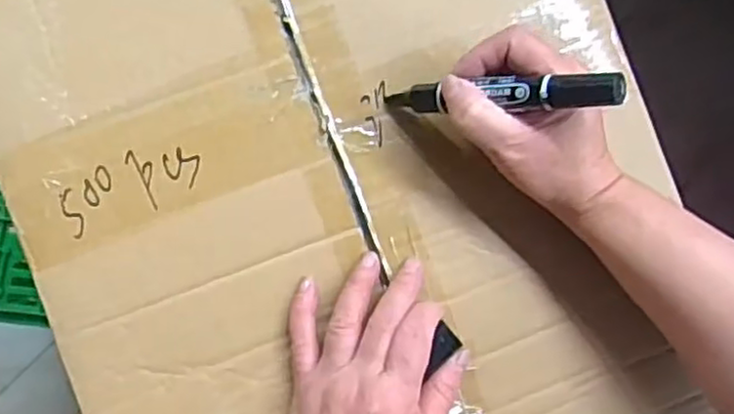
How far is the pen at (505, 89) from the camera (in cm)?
35.9
